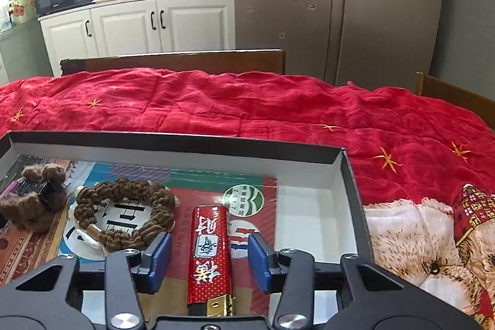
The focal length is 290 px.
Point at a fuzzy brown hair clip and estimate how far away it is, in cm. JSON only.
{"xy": [33, 196], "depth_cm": 17.5}
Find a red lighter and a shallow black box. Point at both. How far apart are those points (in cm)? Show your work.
Red lighter: pixel (210, 258), depth ≈ 15.7 cm
Shallow black box: pixel (173, 142), depth ≈ 22.0 cm
Gap across the image ≈ 7.6 cm
Depth gap = 22.0 − 15.7 = 6.3 cm
Total distance = √(gap across the image² + depth gap²) = √(7.6² + 6.3²) = 9.9 cm
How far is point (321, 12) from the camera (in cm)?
95.3
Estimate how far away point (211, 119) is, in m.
0.301
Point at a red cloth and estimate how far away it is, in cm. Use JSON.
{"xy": [251, 107], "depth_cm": 31.6}
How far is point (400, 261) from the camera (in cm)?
15.3
